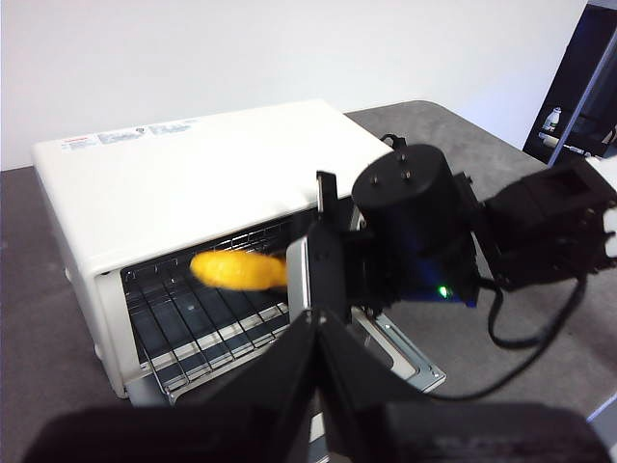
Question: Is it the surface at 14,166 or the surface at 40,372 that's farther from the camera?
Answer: I'd go with the surface at 14,166.

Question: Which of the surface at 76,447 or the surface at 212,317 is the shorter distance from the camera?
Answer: The nearer one is the surface at 76,447.

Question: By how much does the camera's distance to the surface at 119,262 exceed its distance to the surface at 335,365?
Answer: It's 9.4 in deeper.

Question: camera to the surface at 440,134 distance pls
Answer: The depth is 40.6 in.

